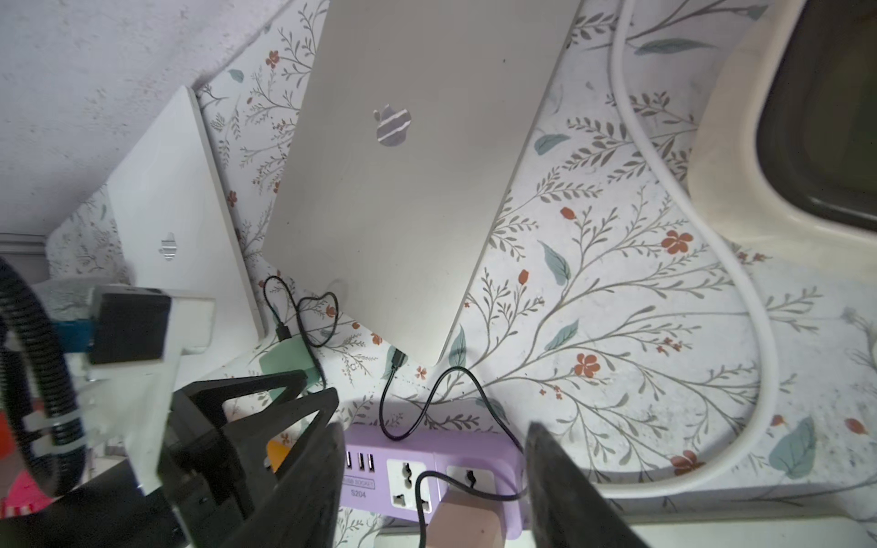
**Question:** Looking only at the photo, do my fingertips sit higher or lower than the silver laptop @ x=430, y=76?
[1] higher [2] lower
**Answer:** 2

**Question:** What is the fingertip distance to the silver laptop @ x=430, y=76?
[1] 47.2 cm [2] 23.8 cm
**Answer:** 2

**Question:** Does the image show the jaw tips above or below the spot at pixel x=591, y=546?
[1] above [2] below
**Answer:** 1

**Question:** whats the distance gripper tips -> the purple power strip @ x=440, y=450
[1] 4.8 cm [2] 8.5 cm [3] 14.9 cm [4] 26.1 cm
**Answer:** 3

